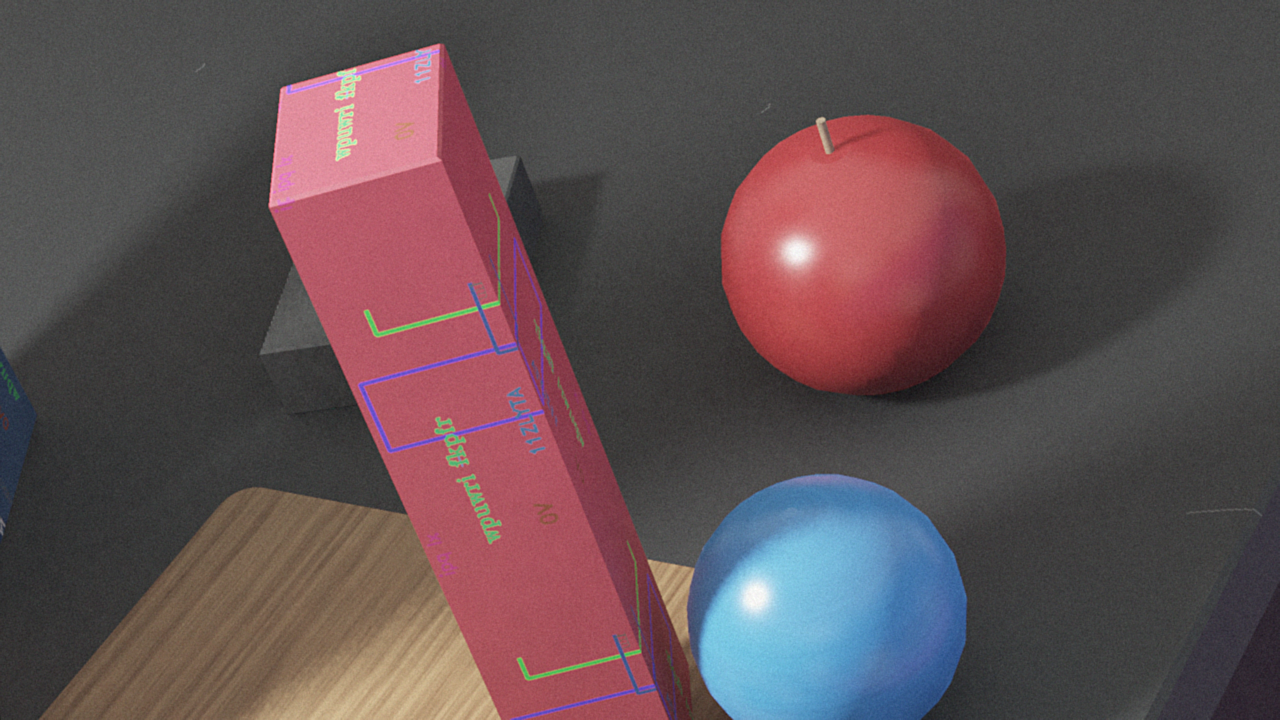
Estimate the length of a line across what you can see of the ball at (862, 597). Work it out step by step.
Real size ≈ 6.5 cm
Endpoints: (688, 597), (965, 597)
Apparent size = 965 - 688 = 277 px
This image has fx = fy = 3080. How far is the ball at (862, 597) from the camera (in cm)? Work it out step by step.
Depth = focal length × real size / apparent size = 3080 × 6.5 / 277 = 72.3 cm
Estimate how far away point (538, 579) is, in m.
0.705
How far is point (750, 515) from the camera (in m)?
0.723
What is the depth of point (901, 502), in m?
0.727
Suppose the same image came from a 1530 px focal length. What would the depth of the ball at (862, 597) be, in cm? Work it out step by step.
Depth = focal length × real size / apparent size = 1530 × 6.5 / 277 = 35.9 cm
